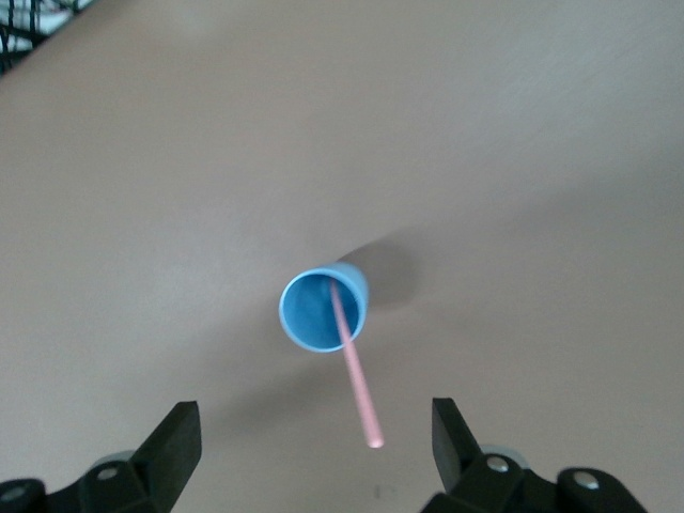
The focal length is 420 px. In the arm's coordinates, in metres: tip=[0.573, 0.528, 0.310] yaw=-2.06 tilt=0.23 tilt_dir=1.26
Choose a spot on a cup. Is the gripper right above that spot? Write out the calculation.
Cup: pixel (310, 310)
Spot straight below the gripper: (394, 267)
Gap right in the picture ≈ -0.084 m
Gap up in the picture ≈ -0.040 m
Picture right, in the arm's axes = (cos(yaw), sin(yaw)) = (cos(-2.06), sin(-2.06)) = (-0.470, -0.883)
Picture up, in the arm's axes = (-sin(yaw), cos(yaw)) = (0.883, -0.470)
Move = gap right × picture right + gap up × picture up = -0.084 × (-0.470, -0.883) + (-0.040) × (0.883, -0.470) = (0.004, 0.093) m
Target = tip + move = (0.573, 0.528) + (0.004, 0.093) = (0.577, 0.621) m
Distance to move = √(0.004² + 0.093²) = 0.093 m
Lined up (within 0.02 m)? 0.093 ≥ 0.02, so no
